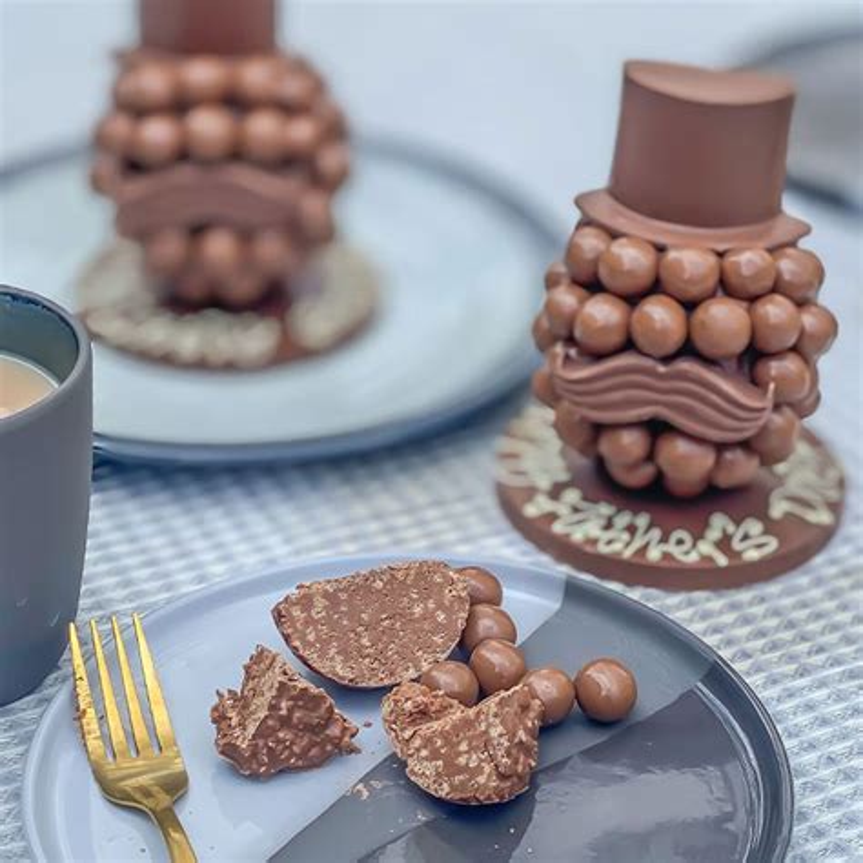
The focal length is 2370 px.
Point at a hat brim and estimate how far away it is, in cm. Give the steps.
Pixel: (687, 233)
Edges: (576, 204), (809, 232)
Size in the image = sqrt((809 - 576)^2 + (232 - 204)^2) = 235 px
Real size: about 6.6 cm
Depth = focal length * real size / size in the image = 2370 * 6.6 / 235 = 66.6 cm
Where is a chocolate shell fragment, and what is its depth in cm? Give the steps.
Pixel: (375, 623)
Edges: (283, 636), (468, 607)
Size in the image = sqrt((468 - 283)^2 + (636 - 607)^2) = 187 px
Real size: about 5.0 cm
Depth = focal length * real size / size in the image = 2370 * 5.0 / 187 = 63.4 cm
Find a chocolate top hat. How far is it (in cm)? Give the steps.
Pixel: (700, 159)
Edges: (576, 199), (787, 139)
Size in the image = sqrt((787 - 576)^2 + (199 - 139)^2) = 219 px
Real size: about 6.1 cm
Depth = focal length * real size / size in the image = 2370 * 6.1 / 219 = 66.0 cm
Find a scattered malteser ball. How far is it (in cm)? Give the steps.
Pixel: (605, 690)
Edges: (592, 661), (619, 718)
Size in the image = sqrt((619 - 592)^2 + (718 - 661)^2) = 63 px
Real size: about 1.6 cm
Depth = focal length * real size / size in the image = 2370 * 1.6 / 63 = 60.2 cm
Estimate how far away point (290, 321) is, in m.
0.80
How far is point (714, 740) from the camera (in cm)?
60.2
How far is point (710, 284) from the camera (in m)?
0.66
